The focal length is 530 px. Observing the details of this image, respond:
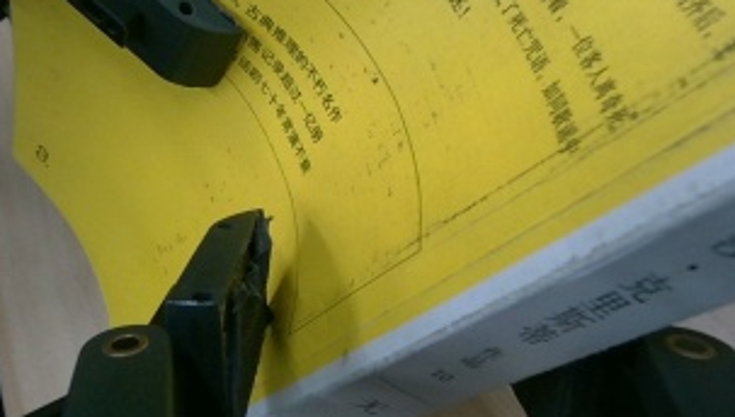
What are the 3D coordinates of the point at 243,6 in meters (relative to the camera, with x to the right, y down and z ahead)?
(-0.026, -0.042, 0.108)

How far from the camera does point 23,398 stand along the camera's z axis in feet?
0.71

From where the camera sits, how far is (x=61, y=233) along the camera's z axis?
0.25 meters

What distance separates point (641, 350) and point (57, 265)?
0.25 metres

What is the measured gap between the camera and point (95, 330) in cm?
21.9

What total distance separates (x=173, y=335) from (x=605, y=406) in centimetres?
6.0

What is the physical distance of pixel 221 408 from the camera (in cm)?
6.9

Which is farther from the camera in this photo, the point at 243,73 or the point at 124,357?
the point at 243,73

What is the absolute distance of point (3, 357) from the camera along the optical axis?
0.23 meters

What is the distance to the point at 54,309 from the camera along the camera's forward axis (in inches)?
9.10

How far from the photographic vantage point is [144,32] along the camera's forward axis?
0.11 m

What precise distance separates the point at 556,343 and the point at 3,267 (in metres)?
0.28

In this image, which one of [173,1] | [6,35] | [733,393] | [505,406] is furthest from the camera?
[6,35]

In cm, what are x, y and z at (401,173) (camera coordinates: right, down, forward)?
(0.6, -0.6, 9.7)

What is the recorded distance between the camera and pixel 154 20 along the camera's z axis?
0.339 ft

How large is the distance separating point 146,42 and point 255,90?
0.082 feet

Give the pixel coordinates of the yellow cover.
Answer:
(498,86)
